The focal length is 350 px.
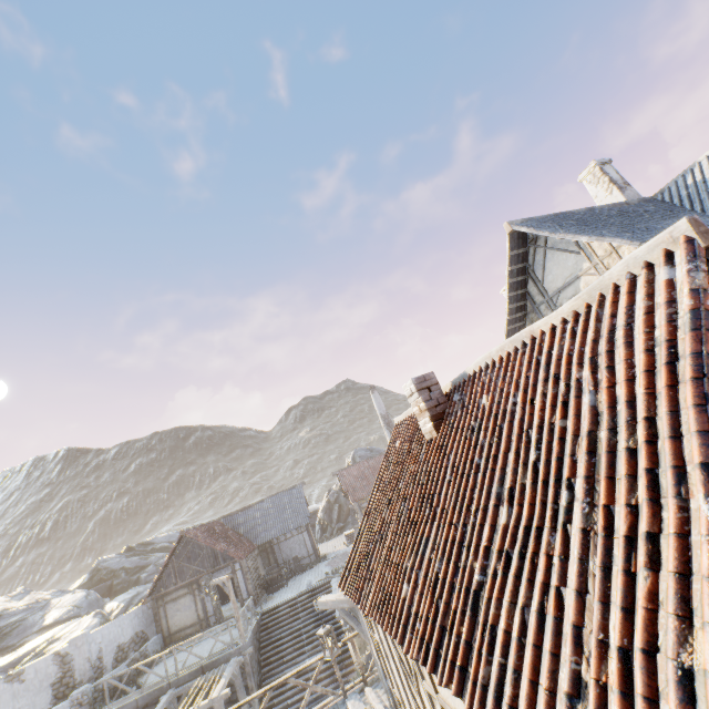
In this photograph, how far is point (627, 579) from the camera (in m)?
2.38

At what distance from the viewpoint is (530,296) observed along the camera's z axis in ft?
38.1

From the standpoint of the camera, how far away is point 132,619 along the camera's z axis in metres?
20.5

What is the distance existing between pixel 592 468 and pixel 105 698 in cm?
2465

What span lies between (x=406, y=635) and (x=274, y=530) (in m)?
26.7

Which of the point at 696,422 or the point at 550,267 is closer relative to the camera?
the point at 696,422

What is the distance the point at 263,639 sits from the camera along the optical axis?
1905 centimetres

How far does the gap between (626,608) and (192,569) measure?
86.4 feet

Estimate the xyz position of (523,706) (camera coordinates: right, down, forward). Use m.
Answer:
(1.24, 2.58, 2.60)

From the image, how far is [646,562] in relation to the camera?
2.28 m

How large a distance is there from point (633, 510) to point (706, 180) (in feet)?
47.5

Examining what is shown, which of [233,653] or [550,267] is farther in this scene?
[233,653]

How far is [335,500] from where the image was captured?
39.1 meters

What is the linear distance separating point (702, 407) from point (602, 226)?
31.6ft

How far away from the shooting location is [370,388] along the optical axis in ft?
117

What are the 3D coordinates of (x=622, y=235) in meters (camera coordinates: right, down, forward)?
(6.36, -2.83, 8.42)

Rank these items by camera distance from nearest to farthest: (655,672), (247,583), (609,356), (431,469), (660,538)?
(655,672) < (660,538) < (609,356) < (431,469) < (247,583)

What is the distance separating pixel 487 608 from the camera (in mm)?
3465

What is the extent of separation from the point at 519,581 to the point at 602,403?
5.92 ft

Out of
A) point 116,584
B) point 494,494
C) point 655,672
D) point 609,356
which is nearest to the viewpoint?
point 655,672

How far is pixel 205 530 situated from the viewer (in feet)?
82.1

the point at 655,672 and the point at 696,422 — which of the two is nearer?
the point at 655,672

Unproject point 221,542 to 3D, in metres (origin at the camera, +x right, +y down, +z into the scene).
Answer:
(-8.93, 12.56, 23.72)
